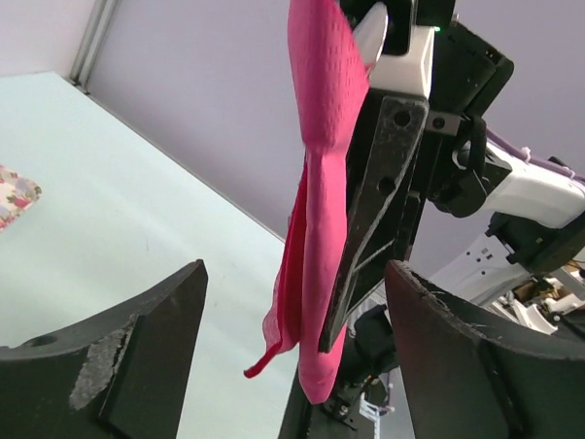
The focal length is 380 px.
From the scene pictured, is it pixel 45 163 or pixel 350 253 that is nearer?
pixel 350 253

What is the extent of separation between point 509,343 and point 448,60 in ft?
0.695

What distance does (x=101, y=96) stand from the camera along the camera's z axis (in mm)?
859

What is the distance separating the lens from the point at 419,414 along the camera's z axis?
4.23 inches

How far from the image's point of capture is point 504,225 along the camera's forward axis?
1.619ft

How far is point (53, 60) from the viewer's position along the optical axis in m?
0.757

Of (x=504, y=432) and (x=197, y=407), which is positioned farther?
(x=197, y=407)

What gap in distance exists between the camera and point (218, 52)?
772 mm

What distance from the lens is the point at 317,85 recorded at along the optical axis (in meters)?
0.137

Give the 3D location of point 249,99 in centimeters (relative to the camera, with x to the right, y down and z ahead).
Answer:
(-9.1, -25.2, 80.0)

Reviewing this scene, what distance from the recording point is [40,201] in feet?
1.756

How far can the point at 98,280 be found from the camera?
0.503 meters

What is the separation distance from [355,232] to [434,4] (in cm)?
10.7

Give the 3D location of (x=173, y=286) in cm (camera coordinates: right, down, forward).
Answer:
(-3.6, 2.0, 11.4)

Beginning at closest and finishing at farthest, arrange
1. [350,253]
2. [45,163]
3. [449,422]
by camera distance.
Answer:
[449,422] < [350,253] < [45,163]

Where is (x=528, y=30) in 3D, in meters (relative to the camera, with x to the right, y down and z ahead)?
(0.413, -0.332, 0.657)

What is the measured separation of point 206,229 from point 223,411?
33.2cm

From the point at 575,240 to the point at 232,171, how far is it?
0.656 m

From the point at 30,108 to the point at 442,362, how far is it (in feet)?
2.563

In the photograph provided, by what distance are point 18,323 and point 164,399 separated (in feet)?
1.334

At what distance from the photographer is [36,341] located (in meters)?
0.075

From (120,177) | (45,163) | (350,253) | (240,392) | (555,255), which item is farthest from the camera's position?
(120,177)
